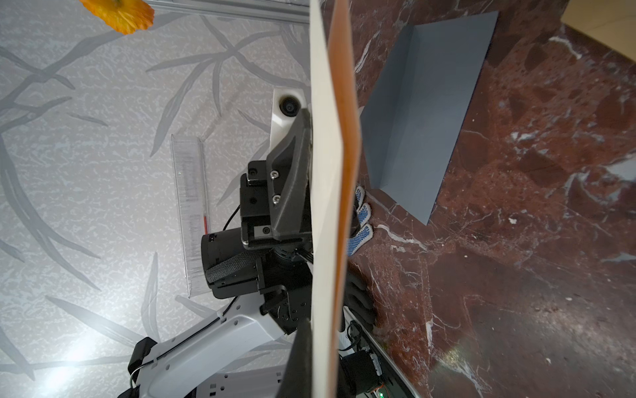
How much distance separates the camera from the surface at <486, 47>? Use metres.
Maybe 0.215 metres.
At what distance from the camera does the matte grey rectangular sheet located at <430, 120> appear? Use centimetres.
Around 28.5 centimetres.
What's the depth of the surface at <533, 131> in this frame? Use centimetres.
Roughly 18.9 centimetres.
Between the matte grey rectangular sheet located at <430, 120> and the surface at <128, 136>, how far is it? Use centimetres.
Roughly 65.6 centimetres in a straight line.
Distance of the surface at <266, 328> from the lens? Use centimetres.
25.8 centimetres.
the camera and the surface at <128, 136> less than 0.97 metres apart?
yes
